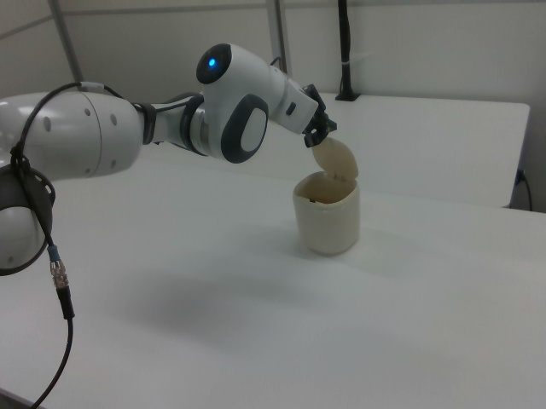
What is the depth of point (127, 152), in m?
0.660
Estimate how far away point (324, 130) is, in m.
1.012
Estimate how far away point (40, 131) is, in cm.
57.8
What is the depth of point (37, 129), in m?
0.576
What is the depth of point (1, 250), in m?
0.518
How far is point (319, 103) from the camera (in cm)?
102.1
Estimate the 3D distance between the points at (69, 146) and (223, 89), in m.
0.264
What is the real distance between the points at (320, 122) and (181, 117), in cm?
28.0
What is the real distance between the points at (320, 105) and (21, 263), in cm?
65.0
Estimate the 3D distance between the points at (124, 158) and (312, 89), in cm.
46.6
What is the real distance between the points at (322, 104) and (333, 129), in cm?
6.1
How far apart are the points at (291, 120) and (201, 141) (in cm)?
15.5
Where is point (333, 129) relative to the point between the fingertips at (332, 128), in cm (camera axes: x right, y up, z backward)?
0.2, -0.3, 1.2
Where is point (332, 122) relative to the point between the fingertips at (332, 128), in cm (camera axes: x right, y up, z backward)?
-0.2, 0.9, 2.0
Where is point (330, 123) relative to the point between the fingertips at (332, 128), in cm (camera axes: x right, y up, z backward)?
-0.6, 0.7, 2.4
